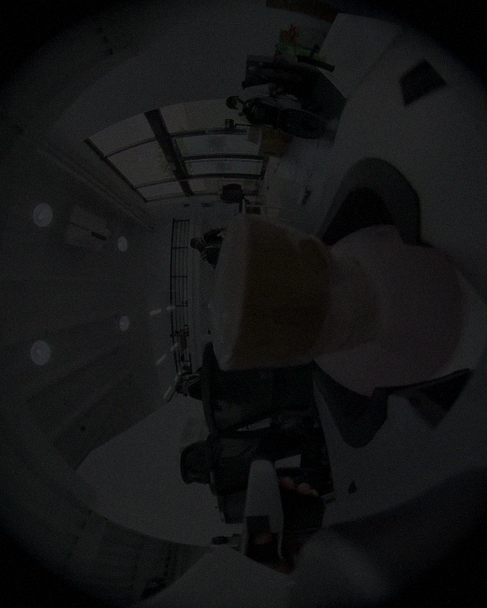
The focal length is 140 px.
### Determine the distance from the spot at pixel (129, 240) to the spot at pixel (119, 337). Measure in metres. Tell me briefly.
It comes to 3.54 m.

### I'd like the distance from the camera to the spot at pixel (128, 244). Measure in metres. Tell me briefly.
4.21 m or so.

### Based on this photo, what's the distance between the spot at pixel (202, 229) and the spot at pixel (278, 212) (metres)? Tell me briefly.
Best guess: 3.44 m.

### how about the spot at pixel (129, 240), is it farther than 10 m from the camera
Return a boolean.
false

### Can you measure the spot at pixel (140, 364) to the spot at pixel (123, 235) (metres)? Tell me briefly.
Estimated: 4.65 m.

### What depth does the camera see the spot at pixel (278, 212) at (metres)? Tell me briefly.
The depth is 2.41 m.

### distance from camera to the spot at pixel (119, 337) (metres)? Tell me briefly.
Estimated at 4.12 m.

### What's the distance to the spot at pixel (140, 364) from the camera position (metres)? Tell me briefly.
4.41 m.

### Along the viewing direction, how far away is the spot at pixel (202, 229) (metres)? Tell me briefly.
Depth: 4.84 m.

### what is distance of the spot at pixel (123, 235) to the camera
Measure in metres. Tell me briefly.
3.82 m from the camera.

